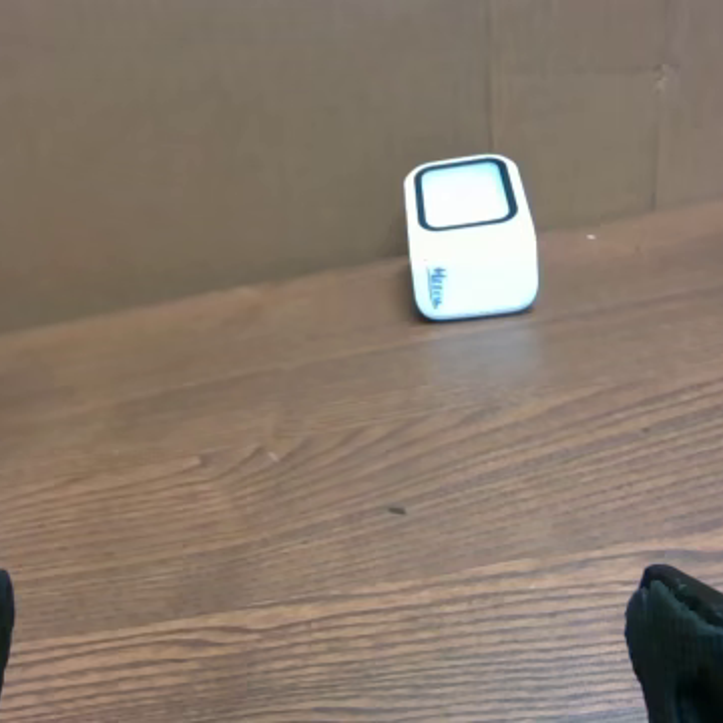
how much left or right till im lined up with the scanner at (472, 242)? right by 11.4cm
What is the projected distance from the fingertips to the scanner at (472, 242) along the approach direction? ~39.0cm
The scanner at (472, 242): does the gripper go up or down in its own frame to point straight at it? down
